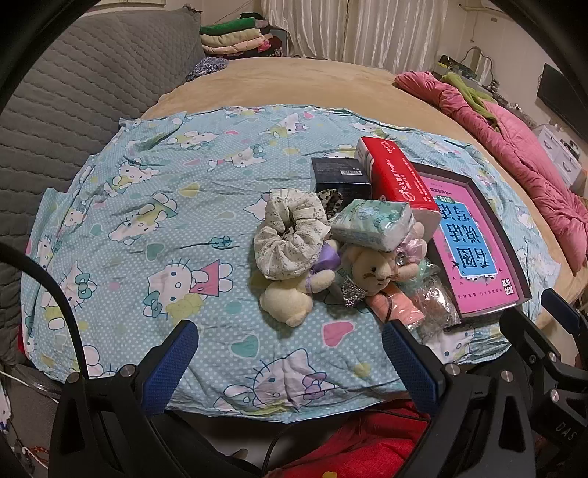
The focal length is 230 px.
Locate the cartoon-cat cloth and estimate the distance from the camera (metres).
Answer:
[147, 205], 0.314 metres

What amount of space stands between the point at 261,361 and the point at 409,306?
0.17 metres

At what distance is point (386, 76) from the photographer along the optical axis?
1.06 m

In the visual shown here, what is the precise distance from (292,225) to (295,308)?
9.3 cm

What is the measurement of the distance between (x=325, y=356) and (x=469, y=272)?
263mm

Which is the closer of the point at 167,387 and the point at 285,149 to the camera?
the point at 167,387

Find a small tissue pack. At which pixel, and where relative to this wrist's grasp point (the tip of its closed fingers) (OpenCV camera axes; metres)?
(371, 224), offset (0.072, -0.064, 0.064)

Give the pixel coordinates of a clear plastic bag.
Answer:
(435, 301)

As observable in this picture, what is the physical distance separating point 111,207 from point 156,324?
0.825 feet

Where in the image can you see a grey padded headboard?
(74, 92)

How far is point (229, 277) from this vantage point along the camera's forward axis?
0.26 metres

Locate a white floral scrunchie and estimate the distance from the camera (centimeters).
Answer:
(290,229), 24.2 centimeters

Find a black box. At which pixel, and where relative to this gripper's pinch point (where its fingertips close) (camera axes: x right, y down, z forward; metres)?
(340, 176), offset (0.065, -0.141, 0.151)

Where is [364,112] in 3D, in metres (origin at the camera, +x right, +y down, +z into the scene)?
(0.228, -0.454, 0.575)

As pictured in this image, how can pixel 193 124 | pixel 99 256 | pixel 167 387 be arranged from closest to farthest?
1. pixel 167 387
2. pixel 99 256
3. pixel 193 124

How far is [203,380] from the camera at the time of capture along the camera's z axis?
19.6cm

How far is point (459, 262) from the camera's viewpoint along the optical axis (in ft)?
0.92

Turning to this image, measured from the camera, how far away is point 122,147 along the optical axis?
0.40 metres

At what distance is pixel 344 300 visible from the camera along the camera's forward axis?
0.22 metres

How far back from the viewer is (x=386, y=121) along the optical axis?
0.55 metres

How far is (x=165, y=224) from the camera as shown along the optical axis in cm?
30.3

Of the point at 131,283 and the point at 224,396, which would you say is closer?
the point at 224,396

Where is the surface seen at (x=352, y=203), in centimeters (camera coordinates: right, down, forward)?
(6.7, -5.8, 23.6)
